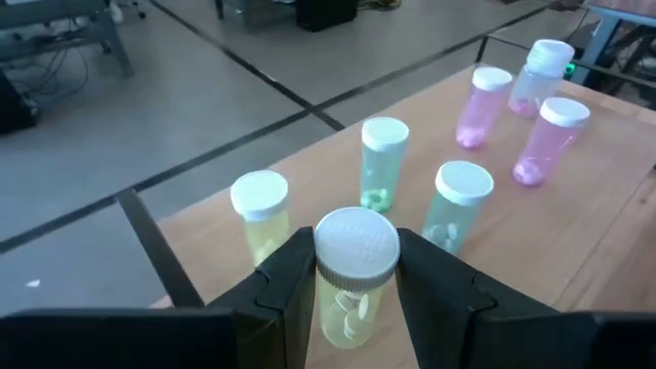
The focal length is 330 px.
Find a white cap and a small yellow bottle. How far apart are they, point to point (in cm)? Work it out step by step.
White cap: at (356, 235), depth ≈ 9.9 cm
Small yellow bottle: at (258, 190), depth ≈ 15.5 cm
Offset across the image ≈ 4.3 cm
Depth offset = 15.5 - 9.9 = 5.6 cm
Total distance = sqrt(offset across the image^2 + depth offset^2) = sqrt(4.3^2 + 5.6^2) = 7.1 cm
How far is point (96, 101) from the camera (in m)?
2.22
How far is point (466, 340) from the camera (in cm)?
6.3
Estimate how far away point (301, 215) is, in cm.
22.8
